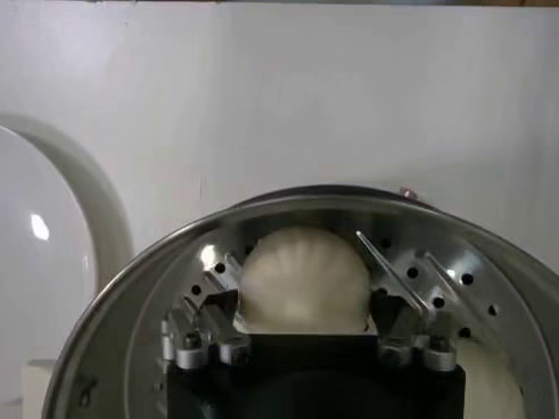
Q1. Tell me how far into the scene the spot at pixel column 111, row 249 sits, measured from the camera. Give it in centimeters.
A1. 40.7

Q2. Is it the spot at pixel column 340, row 226 or the spot at pixel column 190, row 369 that's farther from the camera?
A2. spot at pixel column 340, row 226

Q3. The spot at pixel column 248, row 158 is how far from the spot at pixel column 99, row 298 (centimeters)?
A3. 22.6

Q4. The spot at pixel column 309, row 344 — depth (centimeters)?
A4. 15.9

Q5. What depth does the camera see the spot at pixel column 248, row 158 at (centimeters)?
A5. 38.1

Q6. how far away is the spot at pixel column 340, row 226 from the spot at pixel column 111, row 249
Give it in centimeters.
A6. 27.7

Q7. the depth at the spot at pixel column 450, row 99 (centimeters)?
A7. 35.3

